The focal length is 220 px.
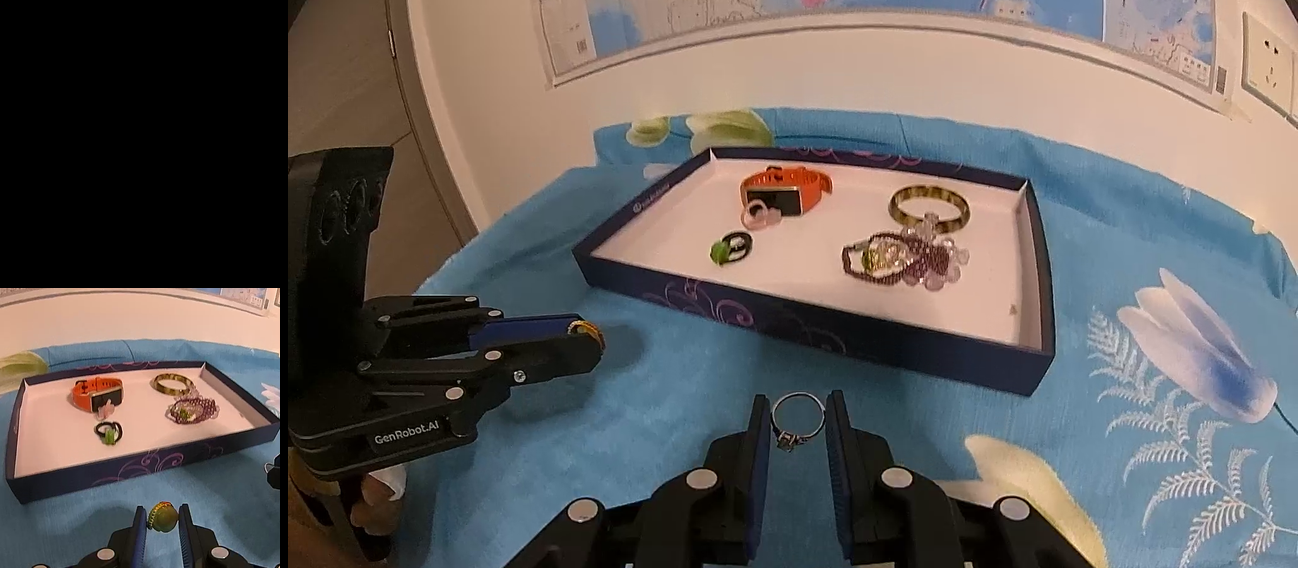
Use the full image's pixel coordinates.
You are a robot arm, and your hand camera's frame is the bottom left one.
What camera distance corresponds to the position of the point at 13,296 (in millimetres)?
267

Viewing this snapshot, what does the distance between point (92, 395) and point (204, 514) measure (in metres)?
0.172

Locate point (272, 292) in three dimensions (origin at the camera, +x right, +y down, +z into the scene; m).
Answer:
(0.307, -0.350, 0.393)

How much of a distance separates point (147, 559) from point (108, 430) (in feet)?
0.413

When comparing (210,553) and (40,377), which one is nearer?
(210,553)

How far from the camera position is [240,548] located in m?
0.136

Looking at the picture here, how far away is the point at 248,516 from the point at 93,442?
0.535 ft

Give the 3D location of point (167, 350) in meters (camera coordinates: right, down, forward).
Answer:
(0.050, -0.148, 0.399)

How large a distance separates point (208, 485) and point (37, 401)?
238 mm

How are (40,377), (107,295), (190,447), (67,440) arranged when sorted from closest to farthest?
(190,447) < (67,440) < (40,377) < (107,295)

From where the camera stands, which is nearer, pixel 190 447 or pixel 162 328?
pixel 190 447

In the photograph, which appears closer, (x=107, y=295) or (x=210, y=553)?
(x=210, y=553)

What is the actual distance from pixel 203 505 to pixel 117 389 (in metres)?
0.165

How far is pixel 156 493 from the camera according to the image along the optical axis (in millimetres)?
176

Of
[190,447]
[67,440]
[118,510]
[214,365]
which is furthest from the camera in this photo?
[214,365]

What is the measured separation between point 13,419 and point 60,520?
116mm

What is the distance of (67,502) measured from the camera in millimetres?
163

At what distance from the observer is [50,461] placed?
0.194 m

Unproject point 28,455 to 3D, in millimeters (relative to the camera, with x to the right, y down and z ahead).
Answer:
(-111, 24, 196)

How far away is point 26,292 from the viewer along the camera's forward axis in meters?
0.271

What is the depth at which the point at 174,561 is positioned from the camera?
129mm

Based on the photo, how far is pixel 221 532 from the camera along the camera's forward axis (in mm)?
148

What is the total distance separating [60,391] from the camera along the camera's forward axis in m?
0.293
